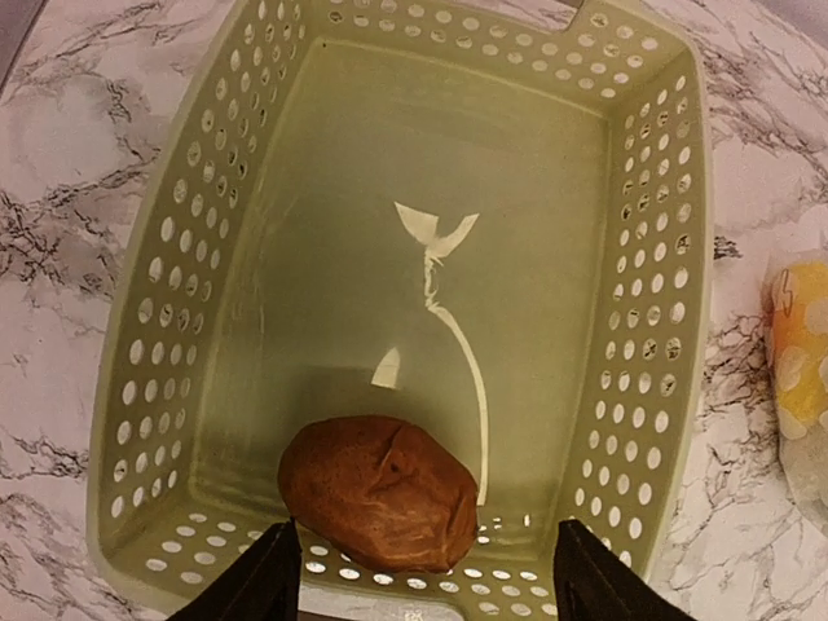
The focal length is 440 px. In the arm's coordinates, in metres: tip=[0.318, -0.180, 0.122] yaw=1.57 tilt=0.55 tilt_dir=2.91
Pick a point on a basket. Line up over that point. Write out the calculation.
Basket: pixel (646, 196)
Spot straight below the gripper: (403, 479)
Gap right in the picture ≈ 0.123 m
Gap up in the picture ≈ 0.122 m
Picture right, in the arm's axes = (cos(yaw), sin(yaw)) = (cos(1.57), sin(1.57)) = (0.001, 1.000)
Picture up, in the arm's axes = (-sin(yaw), cos(yaw)) = (-1.000, 0.001)
Move = gap right * picture right + gap up * picture up = 0.123 * (0.001, 1.000) + 0.122 * (-1.000, 0.001) = (-0.122, 0.123) m
New position = tip + move = (0.318, -0.180) + (-0.122, 0.123) = (0.196, -0.057) m
Distance to move = sqrt((-0.122)^2 + 0.123^2) = 0.173 m
Already lined up (within 0.02 m)? 0.173 >= 0.02, so no
